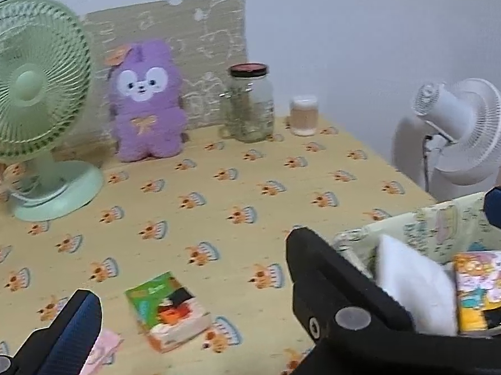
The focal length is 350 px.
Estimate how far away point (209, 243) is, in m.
0.410
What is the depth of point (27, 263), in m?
0.393
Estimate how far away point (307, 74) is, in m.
0.728
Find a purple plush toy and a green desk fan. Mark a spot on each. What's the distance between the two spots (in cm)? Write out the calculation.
Purple plush toy: pixel (147, 80), depth ≈ 57.5 cm
Green desk fan: pixel (16, 77), depth ≈ 33.3 cm
Difference in the image plane ≈ 12.7 cm
Depth difference = 57.5 - 33.3 = 24.2 cm
Distance = sqrt(difference in the image plane^2 + depth difference^2) = sqrt(12.7^2 + 24.2^2) = 27.3 cm
